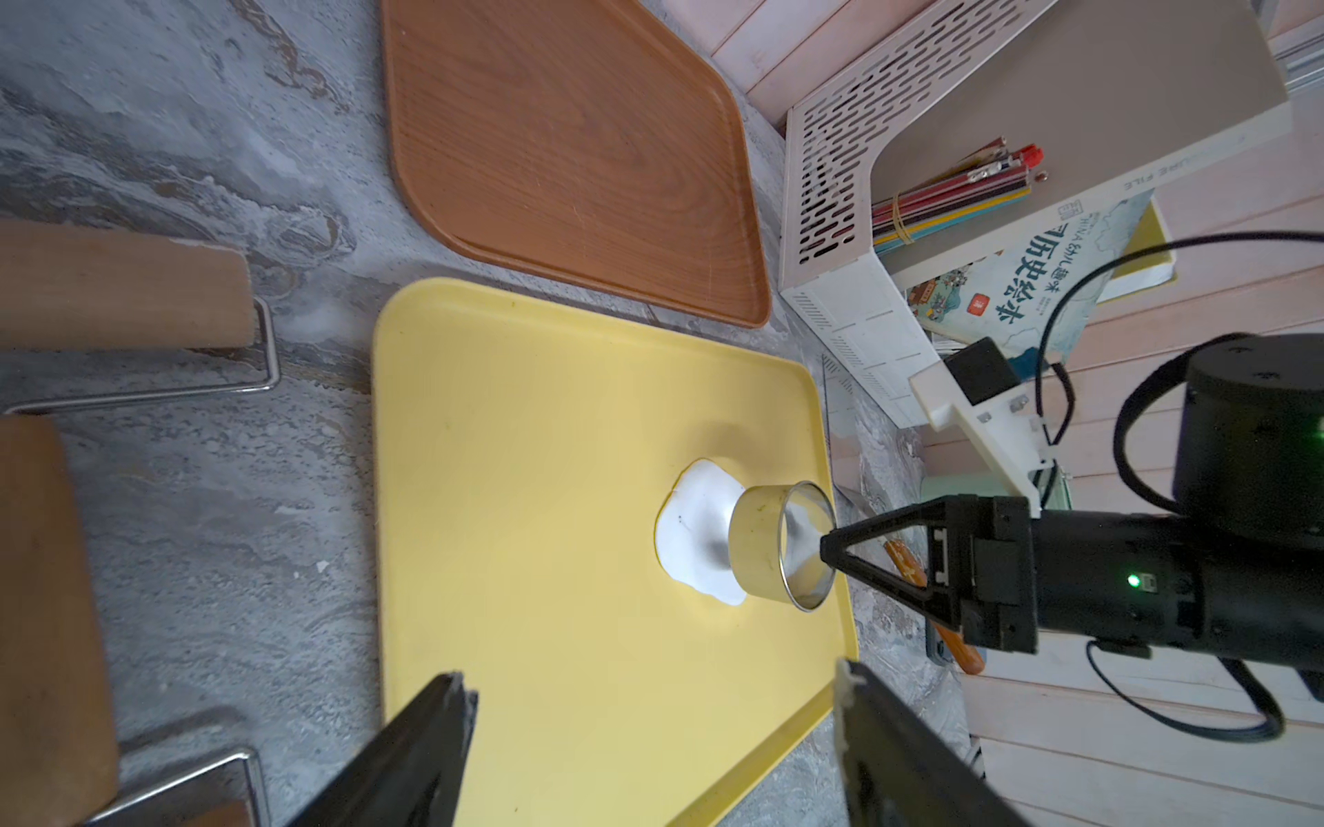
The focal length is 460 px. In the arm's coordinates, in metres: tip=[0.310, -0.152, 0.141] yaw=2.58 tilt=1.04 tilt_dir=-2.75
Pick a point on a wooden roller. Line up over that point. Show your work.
Wooden roller: at (121, 287)
Where the gripper would land: (428, 638)
Error right in the image ~ -0.100 m
Error up in the image ~ 0.089 m
Image right, in the arm's axes = (cos(yaw), sin(yaw)) = (cos(2.58), sin(2.58)) = (-0.846, 0.533)
Image up, in the arm's axes = (-sin(yaw), cos(yaw)) = (-0.533, -0.846)
Move = error right * image right + error up * image up = -0.100 * (-0.846, 0.533) + 0.089 * (-0.533, -0.846) = (0.037, -0.129) m
Target = tip + move = (0.310, -0.152) + (0.037, -0.129) = (0.347, -0.281) m
Distance to move = sqrt(0.037**2 + (-0.129)**2) = 0.134 m
Already lined up (within 0.02 m)? 0.134 >= 0.02, so no
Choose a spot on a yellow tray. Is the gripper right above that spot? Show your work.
Yellow tray: at (545, 443)
Where the gripper would land: (428, 638)
Error right in the image ~ 0.046 m
Error up in the image ~ 0.081 m
Image right, in the arm's axes = (cos(yaw), sin(yaw)) = (cos(2.58), sin(2.58)) = (-0.846, 0.533)
Image up, in the arm's axes = (-sin(yaw), cos(yaw)) = (-0.533, -0.846)
Move = error right * image right + error up * image up = 0.046 * (-0.846, 0.533) + 0.081 * (-0.533, -0.846) = (-0.082, -0.044) m
Target = tip + move = (0.310, -0.152) + (-0.082, -0.044) = (0.228, -0.196) m
Distance to move = sqrt((-0.082)**2 + (-0.044)**2) = 0.093 m
Lined up (within 0.02 m)? 0.093 >= 0.02, so no
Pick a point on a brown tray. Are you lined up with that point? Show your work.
Brown tray: at (573, 143)
Where the gripper would land: (428, 638)
Error right in the image ~ 0.048 m
Error up in the image ~ 0.257 m
Image right, in the arm's axes = (cos(yaw), sin(yaw)) = (cos(2.58), sin(2.58)) = (-0.846, 0.533)
Image up, in the arm's axes = (-sin(yaw), cos(yaw)) = (-0.533, -0.846)
Move = error right * image right + error up * image up = 0.048 * (-0.846, 0.533) + 0.257 * (-0.533, -0.846) = (-0.178, -0.192) m
Target = tip + move = (0.310, -0.152) + (-0.178, -0.192) = (0.132, -0.344) m
Distance to move = sqrt((-0.178)**2 + (-0.192)**2) = 0.262 m
Lined up (within 0.02 m)? 0.262 >= 0.02, so no
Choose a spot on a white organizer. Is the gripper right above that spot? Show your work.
White organizer: at (845, 214)
Where the gripper would land: (428, 638)
Error right in the image ~ 0.300 m
Error up in the image ~ 0.318 m
Image right, in the arm's axes = (cos(yaw), sin(yaw)) = (cos(2.58), sin(2.58)) = (-0.846, 0.533)
Image up, in the arm's axes = (-sin(yaw), cos(yaw)) = (-0.533, -0.846)
Move = error right * image right + error up * image up = 0.300 * (-0.846, 0.533) + 0.318 * (-0.533, -0.846) = (-0.423, -0.109) m
Target = tip + move = (0.310, -0.152) + (-0.423, -0.109) = (-0.113, -0.261) m
Distance to move = sqrt((-0.423)**2 + (-0.109)**2) = 0.437 m
Lined up (within 0.02 m)? 0.437 >= 0.02, so no
